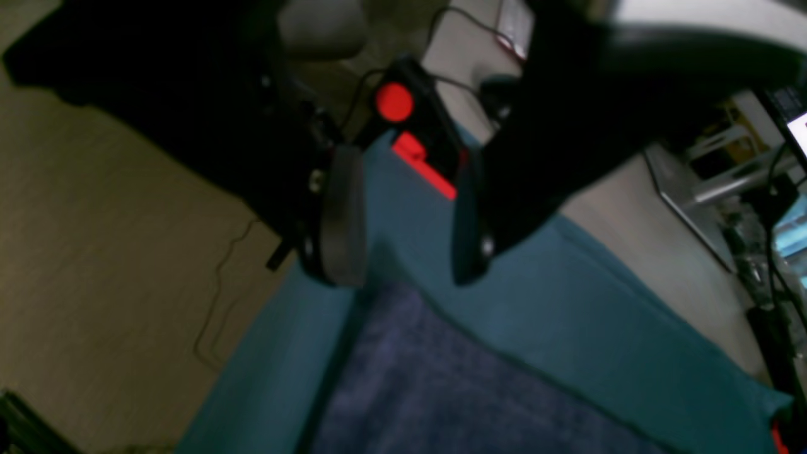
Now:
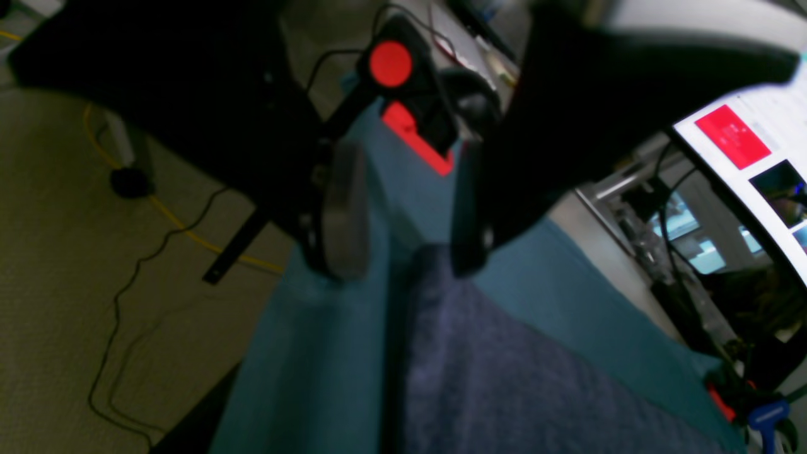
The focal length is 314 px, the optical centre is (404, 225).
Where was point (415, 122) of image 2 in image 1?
[424, 150]
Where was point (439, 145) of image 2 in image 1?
[448, 172]
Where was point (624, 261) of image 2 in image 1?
[716, 279]
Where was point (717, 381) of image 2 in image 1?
[783, 419]
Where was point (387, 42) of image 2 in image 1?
[390, 83]
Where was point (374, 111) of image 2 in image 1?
[385, 141]
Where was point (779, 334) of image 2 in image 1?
out of view
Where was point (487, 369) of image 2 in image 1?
[429, 398]
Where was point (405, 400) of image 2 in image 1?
[323, 419]
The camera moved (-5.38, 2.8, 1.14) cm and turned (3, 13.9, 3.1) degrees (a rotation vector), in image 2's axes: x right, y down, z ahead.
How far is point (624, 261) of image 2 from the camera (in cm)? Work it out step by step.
Same point in image 1: (716, 279)
Lens distortion: too large to triangulate
Estimated depth ≈ 63.6 cm
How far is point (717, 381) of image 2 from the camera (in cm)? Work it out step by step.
Same point in image 1: (783, 419)
Lens distortion: too large to triangulate
Estimated depth ≈ 50.1 cm
